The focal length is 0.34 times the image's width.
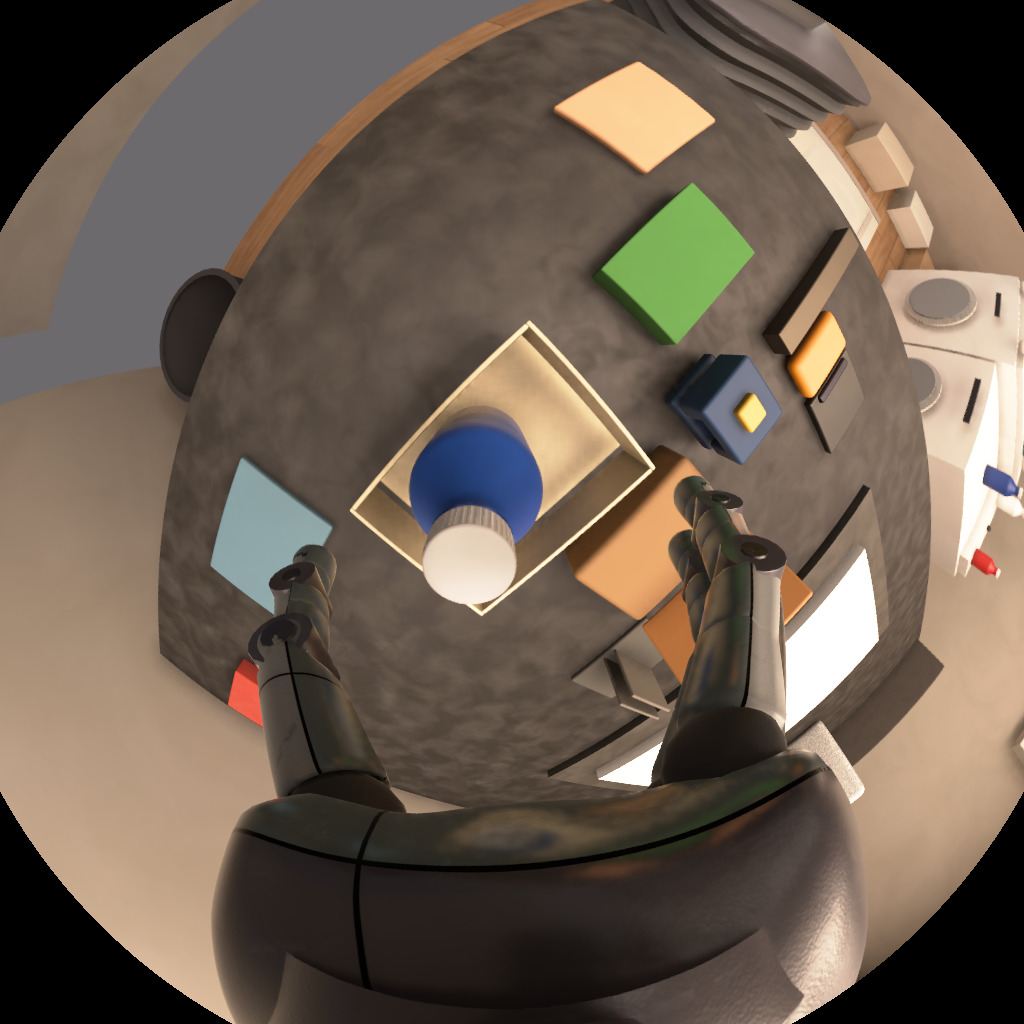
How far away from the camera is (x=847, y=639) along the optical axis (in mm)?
404

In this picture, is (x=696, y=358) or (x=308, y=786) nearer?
(x=308, y=786)

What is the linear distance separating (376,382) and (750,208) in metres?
0.389

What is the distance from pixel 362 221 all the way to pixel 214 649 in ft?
1.842

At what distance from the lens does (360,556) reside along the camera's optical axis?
308 mm

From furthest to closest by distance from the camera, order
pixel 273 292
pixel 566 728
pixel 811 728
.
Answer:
pixel 811 728 > pixel 566 728 > pixel 273 292

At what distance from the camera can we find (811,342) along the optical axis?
227mm

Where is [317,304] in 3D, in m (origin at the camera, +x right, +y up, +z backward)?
(-0.156, 0.166, -0.217)

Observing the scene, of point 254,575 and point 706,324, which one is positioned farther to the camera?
point 254,575

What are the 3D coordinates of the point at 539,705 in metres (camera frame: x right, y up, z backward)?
(0.036, -0.253, -0.412)

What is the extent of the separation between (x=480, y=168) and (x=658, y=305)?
180 mm

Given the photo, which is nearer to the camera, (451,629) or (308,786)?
(308,786)

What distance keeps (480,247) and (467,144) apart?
106 mm

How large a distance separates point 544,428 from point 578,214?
182mm

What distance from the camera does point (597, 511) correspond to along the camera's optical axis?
226 millimetres

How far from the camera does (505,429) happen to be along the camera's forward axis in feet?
0.580

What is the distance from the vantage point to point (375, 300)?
0.222 meters

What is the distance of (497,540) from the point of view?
4.38 inches

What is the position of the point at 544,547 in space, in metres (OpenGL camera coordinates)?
(0.023, -0.025, -0.246)

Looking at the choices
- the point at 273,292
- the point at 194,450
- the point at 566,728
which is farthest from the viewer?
the point at 566,728

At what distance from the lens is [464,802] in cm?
55.6

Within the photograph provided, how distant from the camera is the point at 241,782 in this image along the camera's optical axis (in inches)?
12.87

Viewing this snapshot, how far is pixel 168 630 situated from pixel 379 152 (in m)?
0.677
